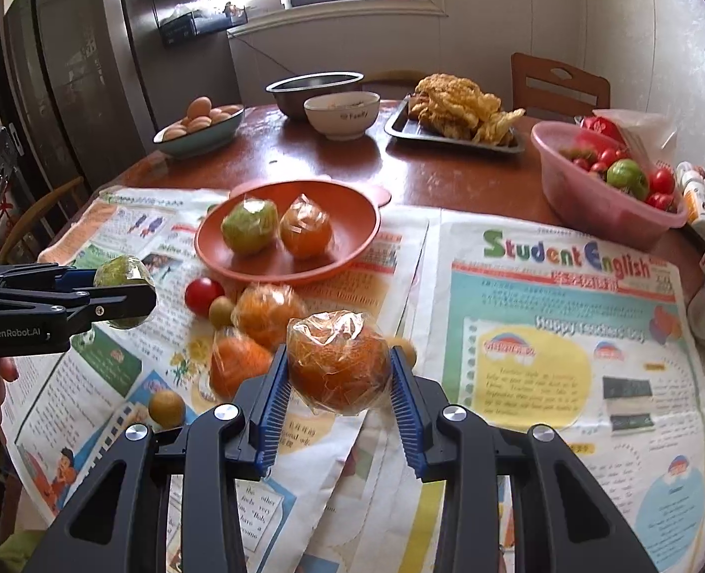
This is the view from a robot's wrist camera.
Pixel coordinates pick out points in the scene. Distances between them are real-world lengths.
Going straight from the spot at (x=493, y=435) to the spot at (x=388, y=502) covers 3 inches.
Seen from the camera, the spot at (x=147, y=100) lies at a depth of 25 inches.
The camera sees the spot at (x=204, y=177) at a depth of 15 inches.
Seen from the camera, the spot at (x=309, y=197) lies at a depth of 11 inches.
